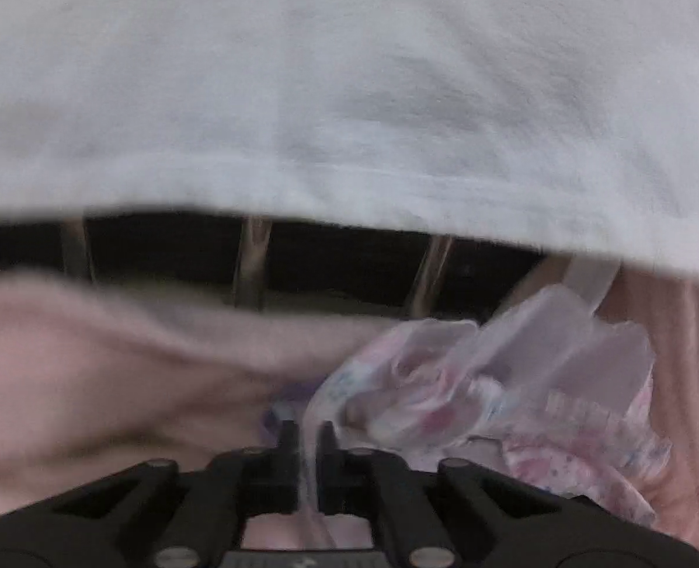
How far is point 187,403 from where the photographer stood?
8.63 inches

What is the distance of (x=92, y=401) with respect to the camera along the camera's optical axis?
0.20m

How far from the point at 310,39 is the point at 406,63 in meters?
0.04

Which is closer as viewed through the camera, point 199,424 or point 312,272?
point 199,424

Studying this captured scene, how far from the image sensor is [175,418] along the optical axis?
21.3 centimetres

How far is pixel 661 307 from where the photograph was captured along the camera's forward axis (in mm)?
196

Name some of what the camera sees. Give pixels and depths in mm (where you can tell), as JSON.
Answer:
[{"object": "pink blanket", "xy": [14, 374], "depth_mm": 189}, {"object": "floral garment", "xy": [482, 397]}, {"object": "white shirt", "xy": [248, 82], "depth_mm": 164}]

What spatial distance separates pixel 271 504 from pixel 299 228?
0.714 ft

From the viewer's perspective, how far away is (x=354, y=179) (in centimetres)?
17.0

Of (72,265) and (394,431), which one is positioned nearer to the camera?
(394,431)

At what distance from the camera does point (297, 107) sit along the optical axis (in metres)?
0.17

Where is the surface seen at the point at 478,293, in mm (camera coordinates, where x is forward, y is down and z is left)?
(301, 6, -92)

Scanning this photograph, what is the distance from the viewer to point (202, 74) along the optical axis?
0.529 feet

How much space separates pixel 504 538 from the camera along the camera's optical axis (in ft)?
0.20

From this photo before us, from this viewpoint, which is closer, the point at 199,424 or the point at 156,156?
the point at 156,156

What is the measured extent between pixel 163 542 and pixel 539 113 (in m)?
0.18

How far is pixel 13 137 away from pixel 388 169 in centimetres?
17.5

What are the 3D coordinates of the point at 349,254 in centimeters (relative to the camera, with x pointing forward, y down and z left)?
(30.4, -2.1, 0.0)
